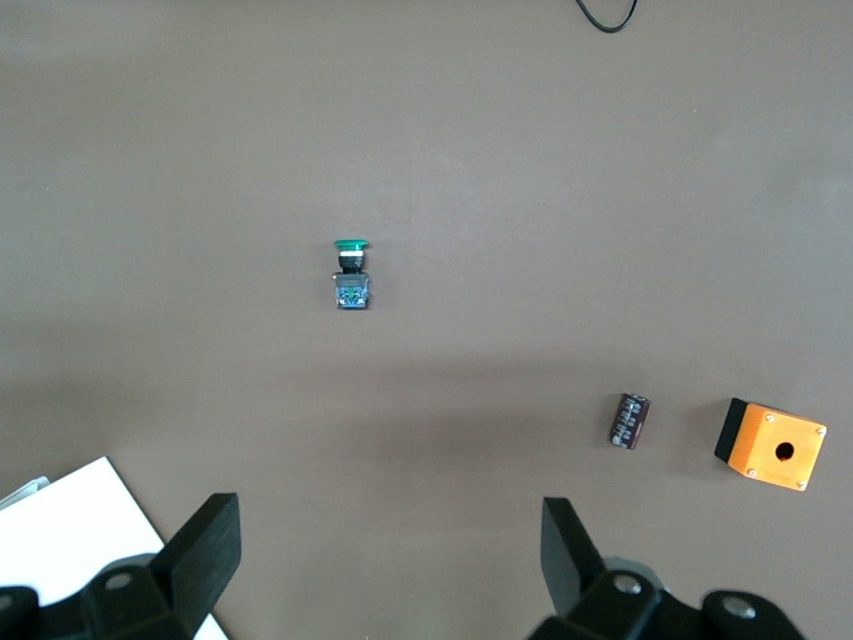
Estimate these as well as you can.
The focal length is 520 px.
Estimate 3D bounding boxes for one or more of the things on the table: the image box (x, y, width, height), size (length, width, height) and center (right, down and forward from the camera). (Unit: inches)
- orange control box: [714, 399, 112, 92]; [3.2, 3.1, 2.4]; [15.5, 5.5, 23.3] in
- black cylindrical capacitor: [609, 393, 41, 56]; [2.5, 1.1, 1.0]; [9.4, 4.7, 24.1] in

